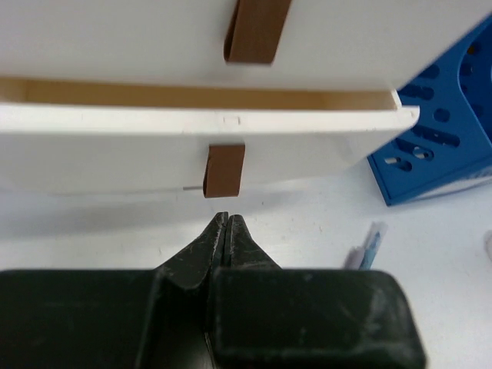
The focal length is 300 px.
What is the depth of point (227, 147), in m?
0.162
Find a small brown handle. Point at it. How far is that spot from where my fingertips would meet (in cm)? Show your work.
Where the fingertips would meet: pixel (229, 221), depth ≈ 14.9 cm
Small brown handle: pixel (258, 19), depth ≈ 11.4 cm
Forward = object depth - fingertip depth = 11.4 - 14.9 = -3.5 cm
Right of the fingertips ≈ 1.2 cm
Down from the fingertips ≈ -8.1 cm
Straight-line distance = √(forward² + right² + down²) = √((-3.5)² + 1.2² + (-8.1)²) = 8.9 cm
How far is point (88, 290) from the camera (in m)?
0.033
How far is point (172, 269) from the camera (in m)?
0.080
